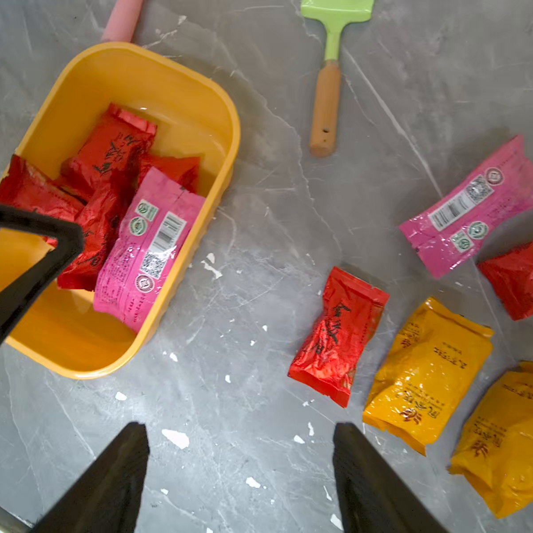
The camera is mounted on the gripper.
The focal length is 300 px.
If the camera were centred on the red sachet at pixel x=323, y=367 and should pan to centre the pink sachet at pixel x=507, y=185, which pan direction would be an error, right or left? left
If this image were displayed normally, would the red tea bag at pixel x=121, y=137 show up on the left or right half? left
For an arm entering from the right edge of the camera's view, which of the red sachet at pixel x=323, y=367 or the pink sachet at pixel x=507, y=185 is first in line? the pink sachet
